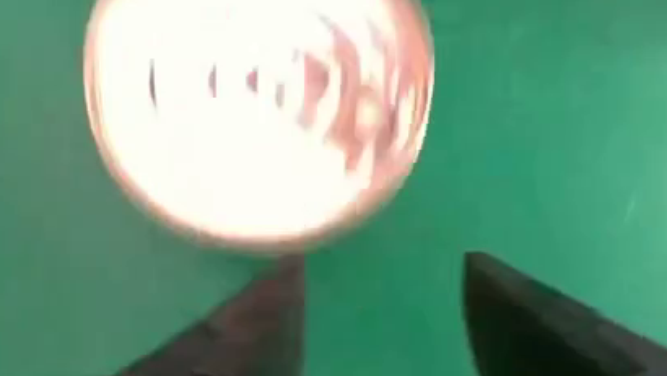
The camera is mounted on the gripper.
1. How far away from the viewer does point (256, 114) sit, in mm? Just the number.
134
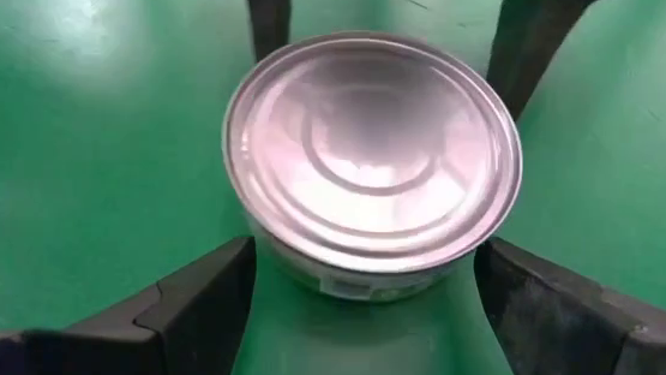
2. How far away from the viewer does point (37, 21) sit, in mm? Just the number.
182
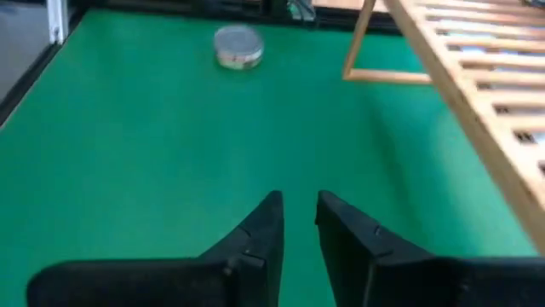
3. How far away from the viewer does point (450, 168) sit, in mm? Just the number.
394
